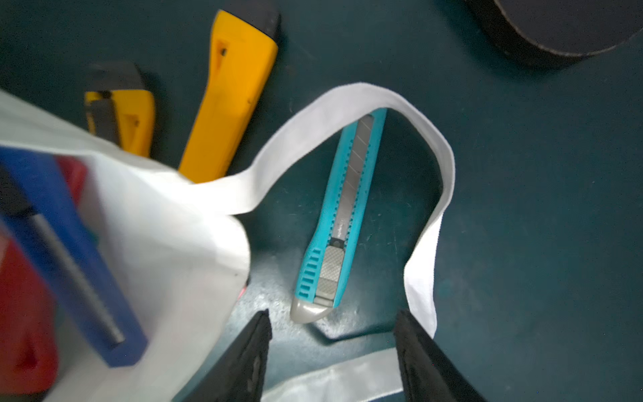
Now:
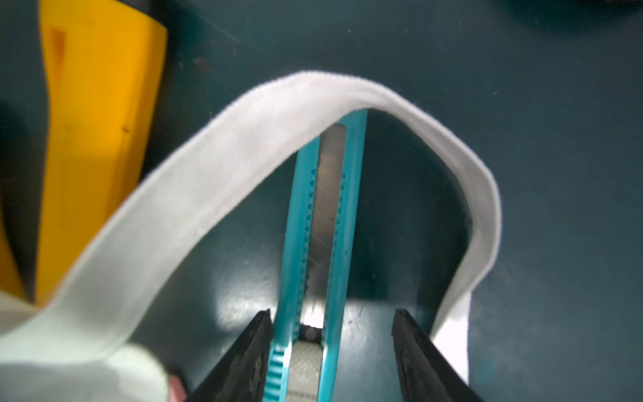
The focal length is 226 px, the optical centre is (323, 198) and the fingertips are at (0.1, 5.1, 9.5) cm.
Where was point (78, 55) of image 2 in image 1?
[231, 57]
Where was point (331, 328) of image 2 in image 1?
[351, 240]
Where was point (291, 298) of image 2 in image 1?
[328, 217]
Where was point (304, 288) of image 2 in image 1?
[336, 213]
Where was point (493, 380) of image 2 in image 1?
[450, 294]
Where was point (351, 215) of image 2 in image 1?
[371, 169]
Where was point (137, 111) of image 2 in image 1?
[256, 92]
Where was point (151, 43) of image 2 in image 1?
[271, 54]
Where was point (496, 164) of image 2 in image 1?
[457, 151]
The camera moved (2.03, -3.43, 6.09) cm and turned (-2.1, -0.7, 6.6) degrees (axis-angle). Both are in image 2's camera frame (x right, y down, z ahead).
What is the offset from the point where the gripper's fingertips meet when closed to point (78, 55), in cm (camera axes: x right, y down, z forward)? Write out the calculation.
In image 1: (231, 57)
Lens distortion: small
Corrected for the turn = (231, 57) rotated by (2.1, 0.7, -6.6) degrees = (216, 58)
Shift in x = 216 - 78 = 138 px
Pixels from centre = 216 - 323 = -107 px
Depth = (focal length * move right - pixels from centre * move ahead) / shift = (226 * 2.03 - (-107) * 6.09) / 138 = (458.78 - (-651.63)) / 138 = 1110.41 / 138 = 8.0 cm
Right of the camera ≈ -8.8 cm
Down from the camera ≈ -4.7 cm
Offset = (right, down, depth) - fingertips = (-8.8, -4.7, 8.0) - (0.1, 5.1, 9.5) = (-8.9, -9.8, -1.5) cm
Between the fingers? no
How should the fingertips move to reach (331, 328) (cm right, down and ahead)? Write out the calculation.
In image 1: (351, 240)
Lens distortion: small
Corrected for the turn = (351, 240) rotated by (2.1, 0.7, -6.6) degrees = (358, 228)
Shift in y = 228 - 328 = -100 px
Pixels from centre = 228 - 198 = 30 px
Depth = (focal length * move down - pixels from centre * move ahead) / shift = (226 * (-3.43) - 30 * 6.09) / (-100) = (-775.18 - 182.7) / (-100) = -957.88 / (-100) = 9.6 cm
Right of the camera ≈ 0.3 cm
Down from the camera ≈ 5.2 cm
Offset = (right, down, depth) - fingertips = (0.3, 5.2, 9.6) - (0.1, 5.1, 9.5) = (0.2, 0.1, 0.1) cm
Between the fingers? yes
